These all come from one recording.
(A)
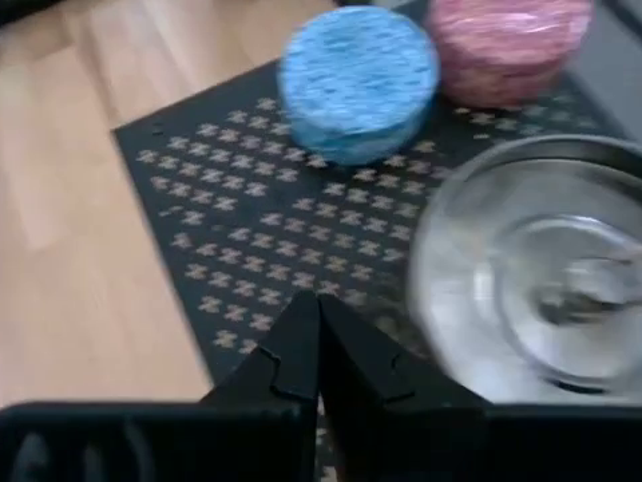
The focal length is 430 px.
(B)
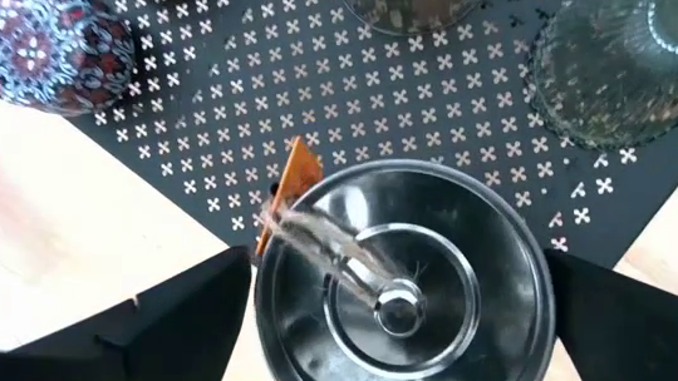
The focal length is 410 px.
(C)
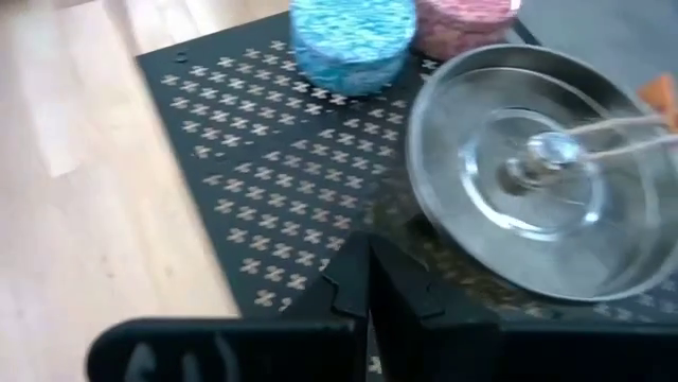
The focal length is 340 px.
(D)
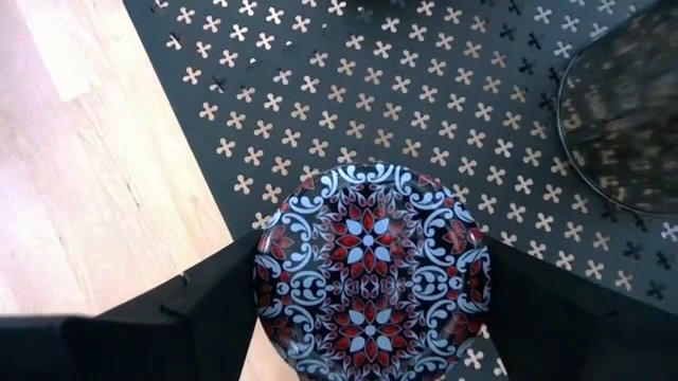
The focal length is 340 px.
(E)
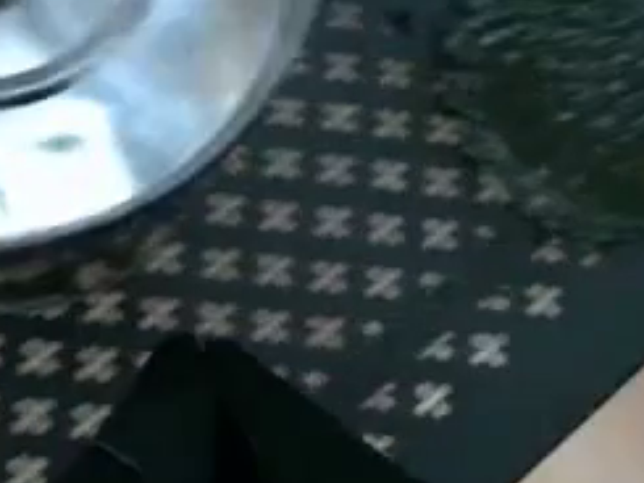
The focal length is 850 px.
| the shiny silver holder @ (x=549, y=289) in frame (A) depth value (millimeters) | 167 |
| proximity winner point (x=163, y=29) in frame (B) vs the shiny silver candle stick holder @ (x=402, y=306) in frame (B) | shiny silver candle stick holder @ (x=402, y=306) in frame (B) |
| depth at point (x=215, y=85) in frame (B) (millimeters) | 210 |
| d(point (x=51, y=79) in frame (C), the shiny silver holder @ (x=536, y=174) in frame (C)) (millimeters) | 420 |
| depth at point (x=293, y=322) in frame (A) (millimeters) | 87 |
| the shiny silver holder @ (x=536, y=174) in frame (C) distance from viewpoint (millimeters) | 166 |
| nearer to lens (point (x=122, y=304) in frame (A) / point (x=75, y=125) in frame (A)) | point (x=122, y=304) in frame (A) |
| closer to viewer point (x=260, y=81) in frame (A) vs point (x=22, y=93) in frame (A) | point (x=260, y=81) in frame (A) |
